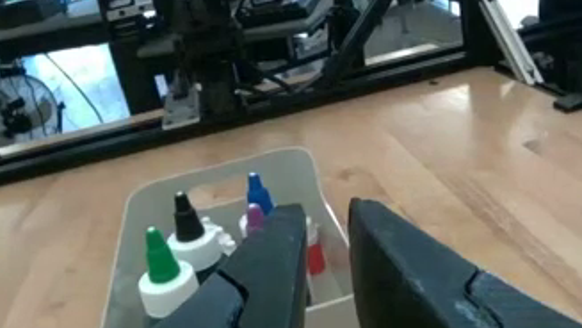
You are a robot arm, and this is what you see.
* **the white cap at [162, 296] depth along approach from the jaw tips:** 0.129 meters
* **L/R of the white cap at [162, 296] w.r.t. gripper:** Left
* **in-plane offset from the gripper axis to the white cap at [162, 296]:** 0.060 meters left, then 0.118 meters down
